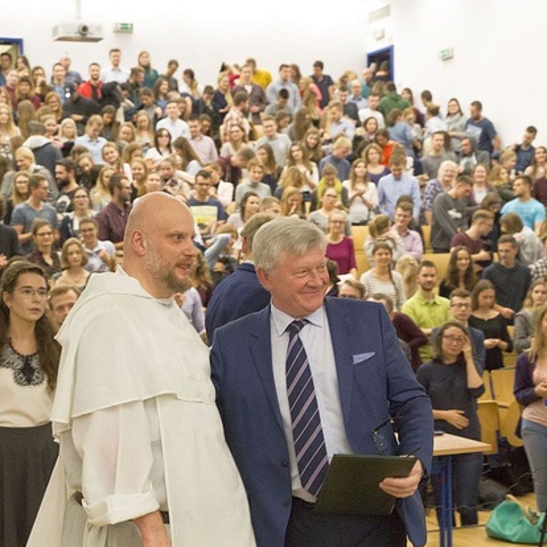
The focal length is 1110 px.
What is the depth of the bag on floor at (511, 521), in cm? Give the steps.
Edges: (486, 522), (541, 535)
Actual size ≈ 34.2 cm
Size in the image = sqrt((541 - 486)^2 + (535 - 522)^2) = 57 px
Depth = focal length * actual size / size in the image = 1110 * 34.2 / 57 = 666.0 cm
